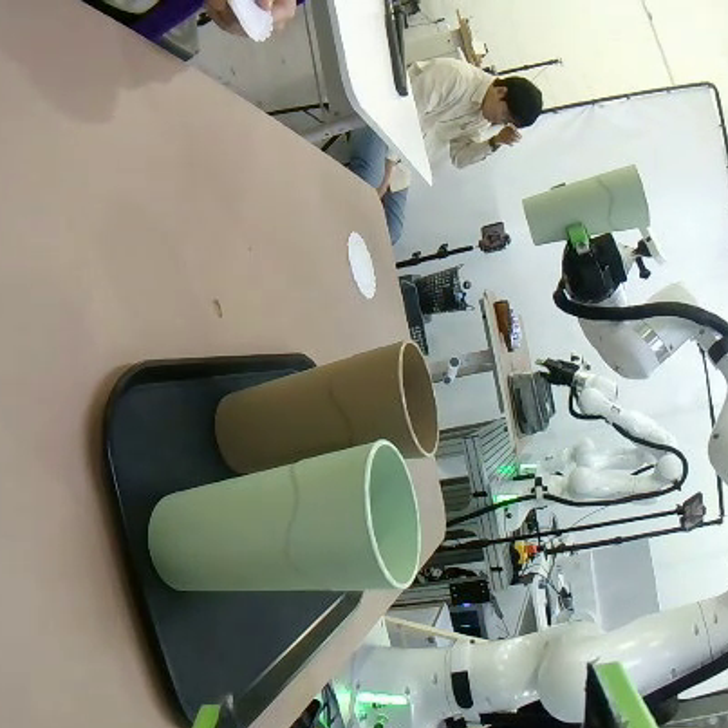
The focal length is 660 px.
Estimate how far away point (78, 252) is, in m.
0.356
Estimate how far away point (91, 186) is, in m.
0.368
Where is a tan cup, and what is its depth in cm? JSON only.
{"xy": [329, 425], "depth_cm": 44.4}
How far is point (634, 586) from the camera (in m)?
2.694
